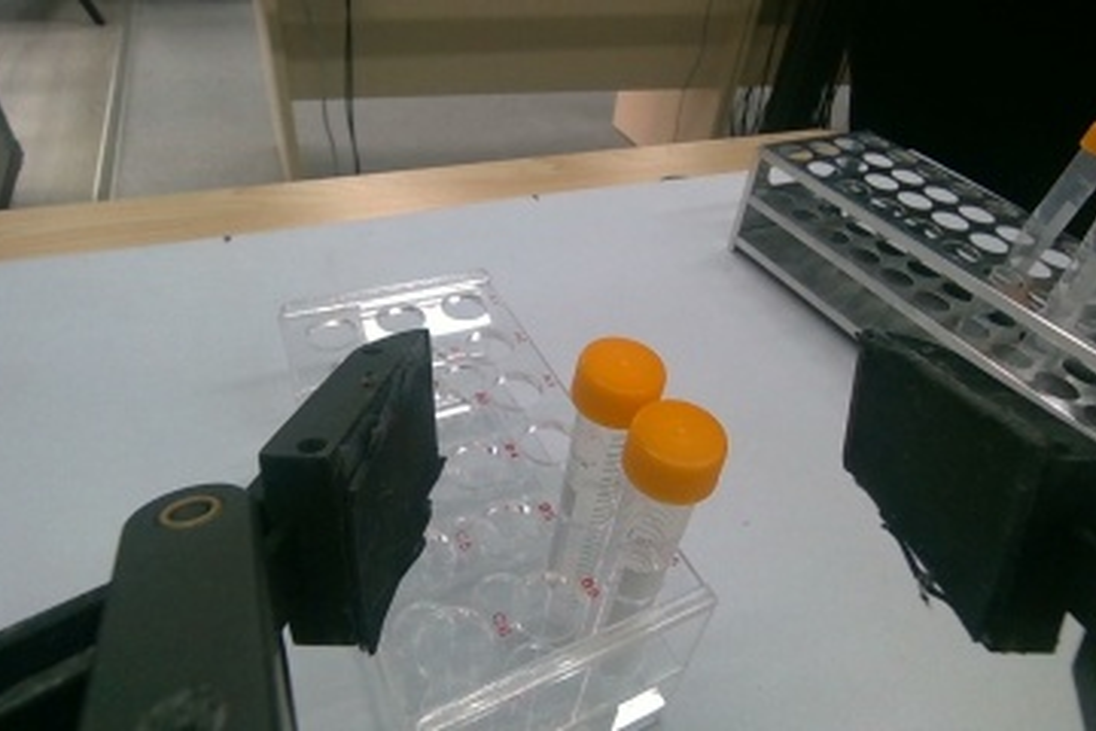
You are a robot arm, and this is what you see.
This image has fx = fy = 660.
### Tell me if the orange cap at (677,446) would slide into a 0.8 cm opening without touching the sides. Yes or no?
no

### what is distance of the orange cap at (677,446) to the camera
approx. 13.4 cm

